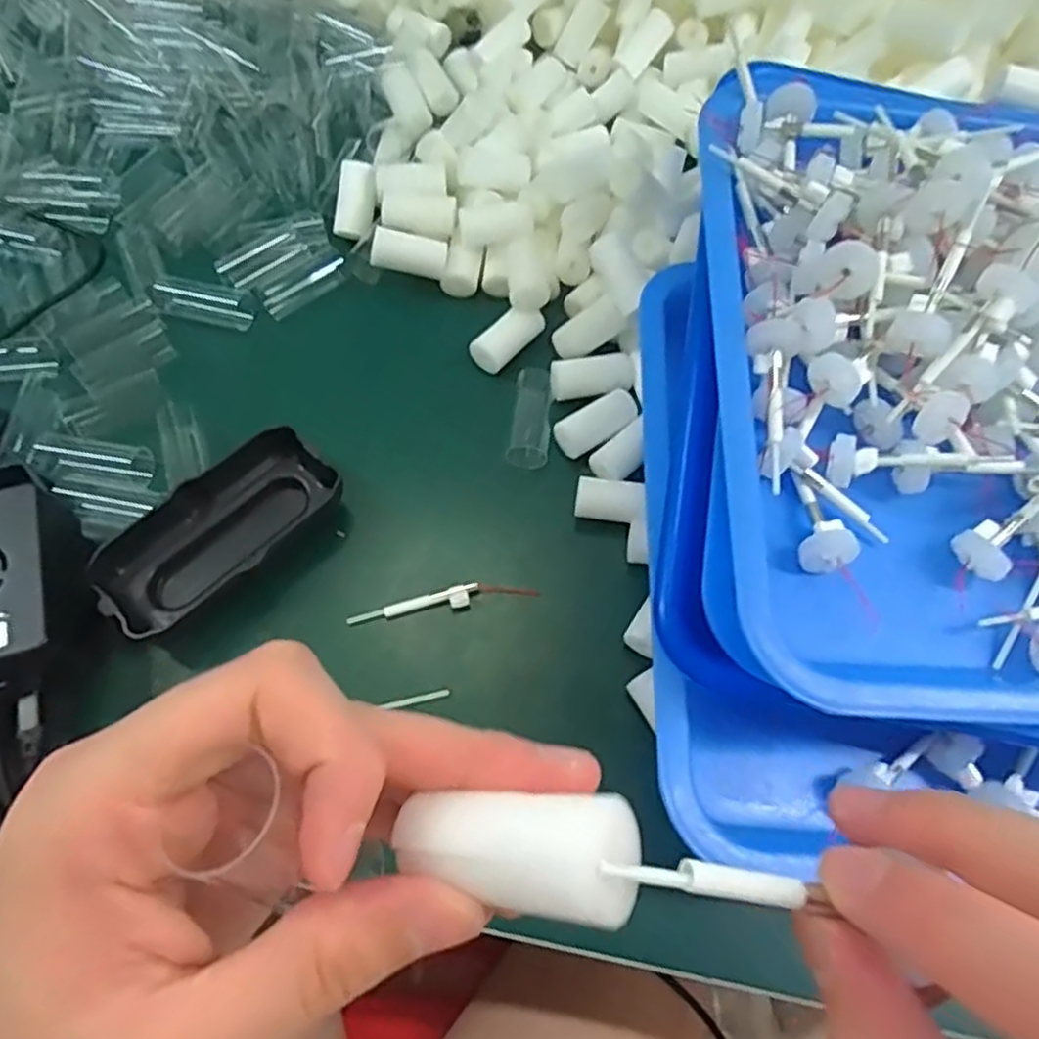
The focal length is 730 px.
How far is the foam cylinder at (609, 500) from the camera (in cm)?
35.6
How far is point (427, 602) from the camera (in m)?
0.34
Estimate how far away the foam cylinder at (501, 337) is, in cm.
39.8
